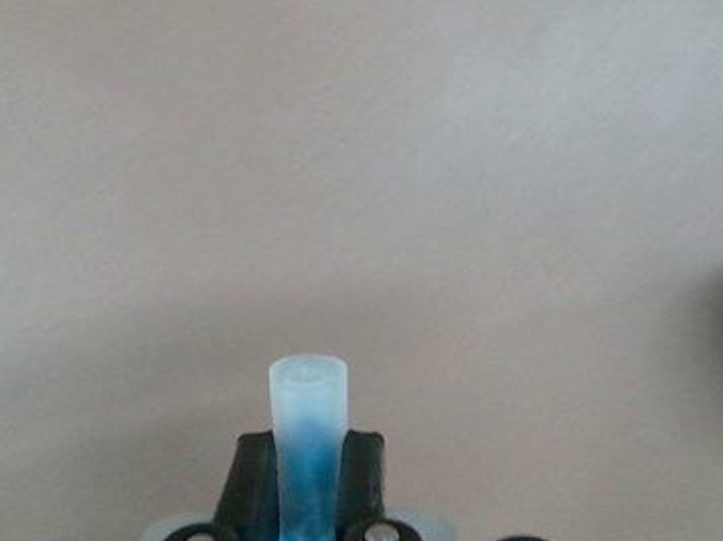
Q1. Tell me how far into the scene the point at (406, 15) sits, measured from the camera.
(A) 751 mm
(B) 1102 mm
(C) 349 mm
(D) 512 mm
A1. (C) 349 mm

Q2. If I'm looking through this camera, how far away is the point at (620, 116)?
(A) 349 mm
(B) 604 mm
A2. (A) 349 mm

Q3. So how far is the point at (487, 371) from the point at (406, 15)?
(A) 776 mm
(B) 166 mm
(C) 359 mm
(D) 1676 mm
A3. (B) 166 mm

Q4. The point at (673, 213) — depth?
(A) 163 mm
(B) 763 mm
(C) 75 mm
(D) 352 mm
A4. (D) 352 mm

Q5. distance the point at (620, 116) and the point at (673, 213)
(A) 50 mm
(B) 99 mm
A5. (A) 50 mm

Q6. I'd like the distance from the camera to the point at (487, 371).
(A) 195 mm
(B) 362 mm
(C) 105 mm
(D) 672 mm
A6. (B) 362 mm

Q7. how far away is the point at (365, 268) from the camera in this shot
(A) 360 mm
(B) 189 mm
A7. (A) 360 mm

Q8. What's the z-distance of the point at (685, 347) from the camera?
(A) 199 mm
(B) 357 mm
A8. (B) 357 mm

